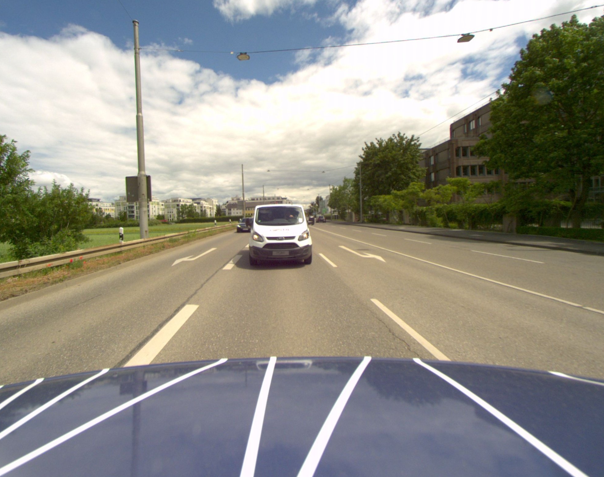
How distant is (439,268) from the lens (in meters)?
9.02

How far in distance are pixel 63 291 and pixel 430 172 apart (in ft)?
187

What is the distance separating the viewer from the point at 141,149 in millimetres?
11862

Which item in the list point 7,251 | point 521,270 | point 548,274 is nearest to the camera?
point 7,251

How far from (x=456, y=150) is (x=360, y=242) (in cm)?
3751

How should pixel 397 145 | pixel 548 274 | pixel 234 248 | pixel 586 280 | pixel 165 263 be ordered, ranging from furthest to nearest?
pixel 397 145 → pixel 234 248 → pixel 165 263 → pixel 548 274 → pixel 586 280

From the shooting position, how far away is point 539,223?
22.3 m

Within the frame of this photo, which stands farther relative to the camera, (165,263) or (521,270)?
(165,263)

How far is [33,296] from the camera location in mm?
5215

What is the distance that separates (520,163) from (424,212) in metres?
16.7

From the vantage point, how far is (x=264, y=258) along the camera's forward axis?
792cm

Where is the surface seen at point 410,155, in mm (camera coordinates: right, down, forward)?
(15865, -12411, 42443)

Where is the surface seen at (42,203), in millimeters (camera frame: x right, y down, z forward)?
(-6819, -913, 6599)

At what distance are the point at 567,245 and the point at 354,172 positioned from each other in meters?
44.1

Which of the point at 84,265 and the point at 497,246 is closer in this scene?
the point at 84,265

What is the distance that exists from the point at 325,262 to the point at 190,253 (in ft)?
20.5

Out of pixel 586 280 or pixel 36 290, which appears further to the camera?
pixel 586 280

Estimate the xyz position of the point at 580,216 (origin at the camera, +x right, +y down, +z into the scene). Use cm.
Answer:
(1992, -169, 2233)

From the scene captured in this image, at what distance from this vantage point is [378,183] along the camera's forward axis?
171ft

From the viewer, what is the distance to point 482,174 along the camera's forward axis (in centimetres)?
4640

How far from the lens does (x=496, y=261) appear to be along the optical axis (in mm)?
10403

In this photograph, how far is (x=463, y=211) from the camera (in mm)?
27020

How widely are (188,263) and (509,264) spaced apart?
10743 mm
